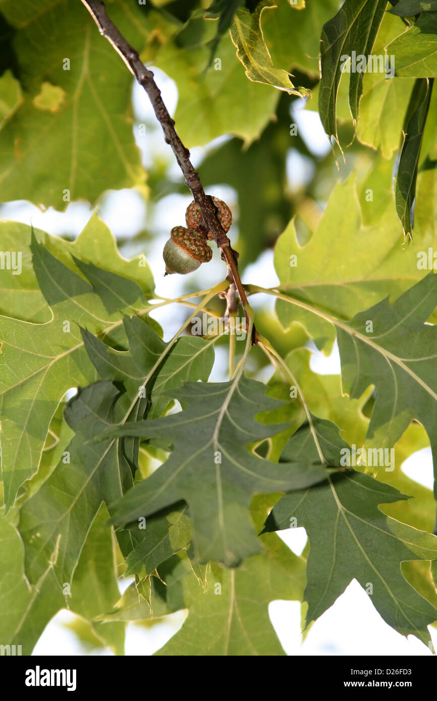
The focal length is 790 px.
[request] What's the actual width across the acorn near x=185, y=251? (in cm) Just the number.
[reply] 1.8
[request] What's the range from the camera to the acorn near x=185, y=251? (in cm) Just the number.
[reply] 33.5
